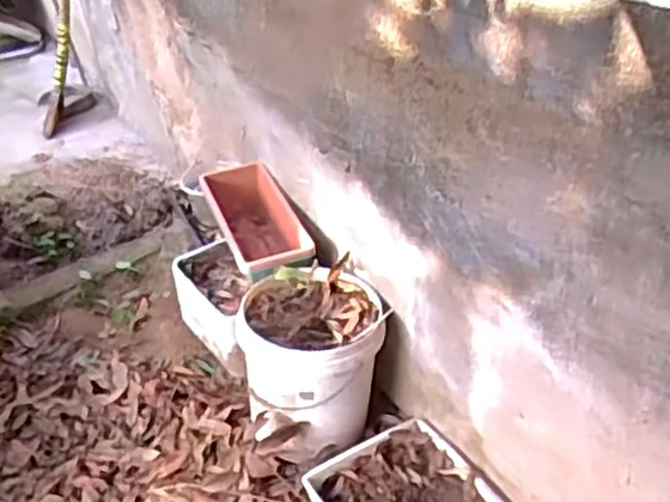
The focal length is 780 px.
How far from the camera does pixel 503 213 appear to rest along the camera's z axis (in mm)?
1227

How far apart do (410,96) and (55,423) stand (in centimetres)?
123.0

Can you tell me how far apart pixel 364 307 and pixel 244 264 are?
0.310 metres

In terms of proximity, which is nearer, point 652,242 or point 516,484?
point 652,242

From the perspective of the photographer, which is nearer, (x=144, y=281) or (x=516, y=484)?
(x=516, y=484)

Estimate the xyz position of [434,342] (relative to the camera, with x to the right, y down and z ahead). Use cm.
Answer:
(20.7, 18.9, 160.6)

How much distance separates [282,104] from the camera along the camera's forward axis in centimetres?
188.2

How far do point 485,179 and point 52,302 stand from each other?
162.9 centimetres

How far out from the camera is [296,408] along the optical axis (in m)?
1.637

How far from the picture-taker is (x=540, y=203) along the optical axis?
1143mm

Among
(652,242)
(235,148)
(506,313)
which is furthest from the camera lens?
(235,148)

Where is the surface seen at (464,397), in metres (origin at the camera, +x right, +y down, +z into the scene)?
(0.266, 0.301, 1.593)

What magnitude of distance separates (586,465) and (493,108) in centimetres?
59.4

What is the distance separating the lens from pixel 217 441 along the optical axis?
5.899 ft

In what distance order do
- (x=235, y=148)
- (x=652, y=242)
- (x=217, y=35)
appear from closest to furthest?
1. (x=652, y=242)
2. (x=217, y=35)
3. (x=235, y=148)

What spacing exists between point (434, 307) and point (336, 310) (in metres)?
0.268

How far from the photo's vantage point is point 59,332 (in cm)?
230.4

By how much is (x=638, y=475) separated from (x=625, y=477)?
31 mm

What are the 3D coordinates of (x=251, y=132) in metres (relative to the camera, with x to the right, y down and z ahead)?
(-0.243, -0.347, 2.272)

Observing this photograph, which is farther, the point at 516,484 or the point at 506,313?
the point at 516,484

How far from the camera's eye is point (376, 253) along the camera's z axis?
5.531ft

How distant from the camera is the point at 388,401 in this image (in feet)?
5.578

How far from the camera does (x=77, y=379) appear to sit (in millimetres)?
2084
